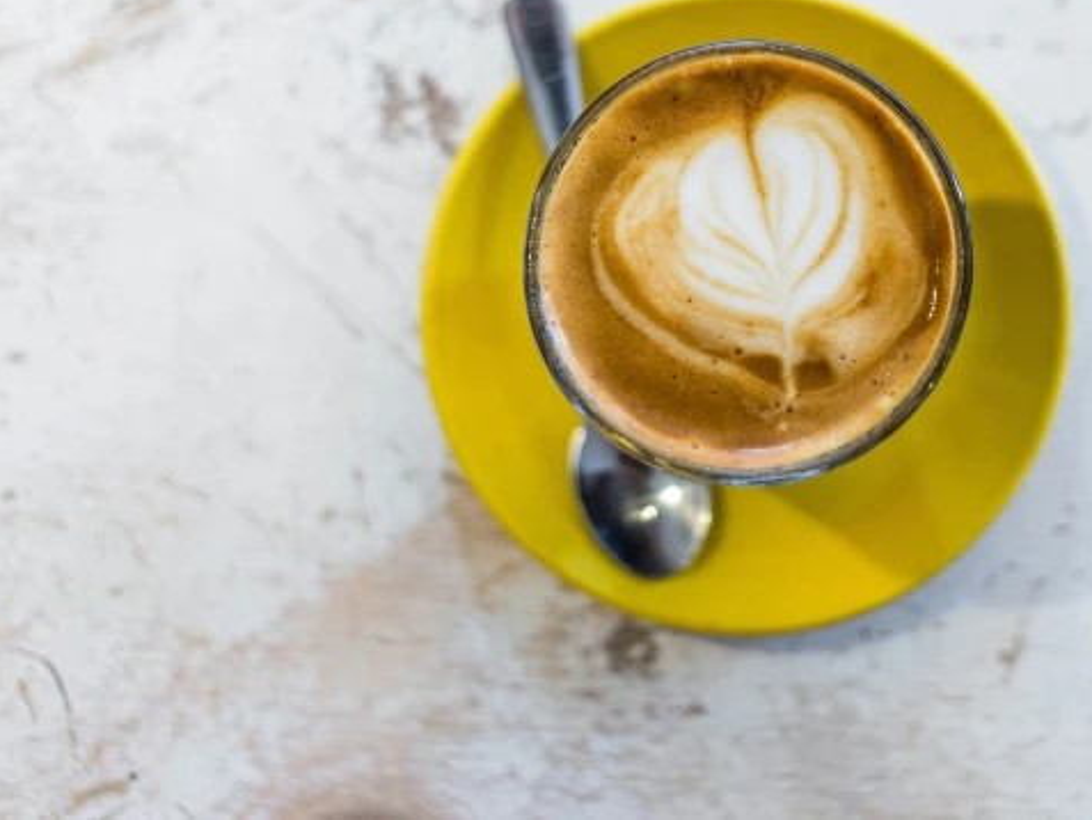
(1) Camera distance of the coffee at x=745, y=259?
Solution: It's about 36.0 cm away.
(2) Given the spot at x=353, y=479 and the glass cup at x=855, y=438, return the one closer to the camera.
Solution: The glass cup at x=855, y=438 is closer to the camera.
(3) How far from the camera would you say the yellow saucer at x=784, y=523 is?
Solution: 38.1 cm.
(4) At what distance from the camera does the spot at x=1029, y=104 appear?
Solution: 40.9 cm from the camera.
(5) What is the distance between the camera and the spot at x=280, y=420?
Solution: Estimated at 41.0 cm.
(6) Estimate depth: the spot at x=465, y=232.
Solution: The spot at x=465, y=232 sits about 38.2 cm away.
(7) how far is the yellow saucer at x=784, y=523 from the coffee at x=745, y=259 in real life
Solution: The distance is about 5.9 cm.
